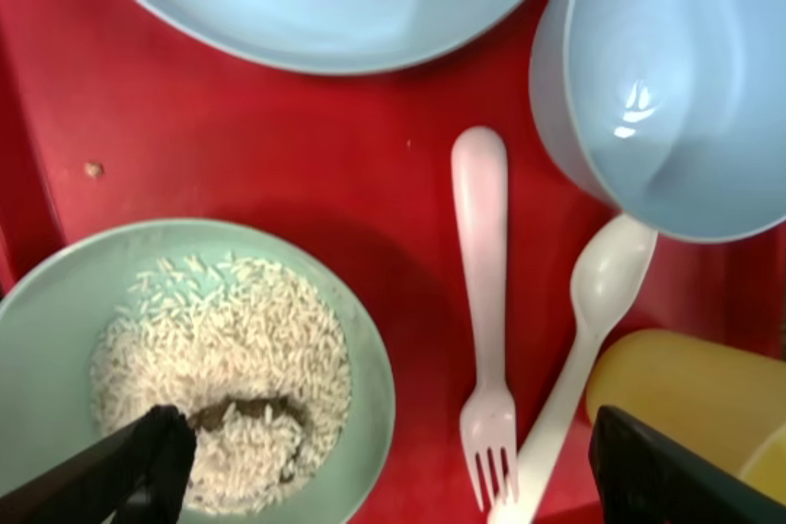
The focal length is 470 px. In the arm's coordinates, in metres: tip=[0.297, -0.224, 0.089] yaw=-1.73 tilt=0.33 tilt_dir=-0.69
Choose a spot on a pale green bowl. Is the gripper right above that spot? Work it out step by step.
Pale green bowl: at (63, 315)
Spot straight below the gripper: (352, 319)
Error right in the image ~ -0.089 m
Error up in the image ~ 0.010 m
Image right, in the arm's axes = (cos(yaw), sin(yaw)) = (cos(-1.73), sin(-1.73)) = (-0.159, -0.987)
Image up, in the arm's axes = (-sin(yaw), cos(yaw)) = (0.987, -0.159)
Move = error right * image right + error up * image up = -0.089 * (-0.159, -0.987) + 0.010 * (0.987, -0.159) = (0.024, 0.086) m
Target = tip + move = (0.297, -0.224) + (0.024, 0.086) = (0.321, -0.138) m
Distance to move = sqrt(0.024**2 + 0.086**2) = 0.089 m
Lined up (within 0.02 m)? 0.089 >= 0.02, so no
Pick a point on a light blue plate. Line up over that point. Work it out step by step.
Light blue plate: at (338, 37)
Spot straight below the gripper: (352, 319)
Error right in the image ~ -0.004 m
Error up in the image ~ 0.099 m
Image right, in the arm's axes = (cos(yaw), sin(yaw)) = (cos(-1.73), sin(-1.73)) = (-0.159, -0.987)
Image up, in the arm's axes = (-sin(yaw), cos(yaw)) = (0.987, -0.159)
Move = error right * image right + error up * image up = -0.004 * (-0.159, -0.987) + 0.099 * (0.987, -0.159) = (0.098, -0.012) m
Target = tip + move = (0.297, -0.224) + (0.098, -0.012) = (0.395, -0.236) m
Distance to move = sqrt(0.098**2 + (-0.012)**2) = 0.099 m
Lined up to begin with (within 0.02 m)? 0.099 >= 0.02, so no
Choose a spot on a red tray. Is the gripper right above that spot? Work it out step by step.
Red tray: at (299, 155)
Spot straight below the gripper: (352, 319)
Error right in the image ~ -0.019 m
Error up in the image ~ 0.059 m
Image right, in the arm's axes = (cos(yaw), sin(yaw)) = (cos(-1.73), sin(-1.73)) = (-0.159, -0.987)
Image up, in the arm's axes = (-sin(yaw), cos(yaw)) = (0.987, -0.159)
Move = error right * image right + error up * image up = -0.019 * (-0.159, -0.987) + 0.059 * (0.987, -0.159) = (0.061, 0.009) m
Target = tip + move = (0.297, -0.224) + (0.061, 0.009) = (0.358, -0.215) m
Distance to move = sqrt(0.061**2 + 0.009**2) = 0.062 m
Lined up (within 0.02 m)? 0.062 >= 0.02, so no
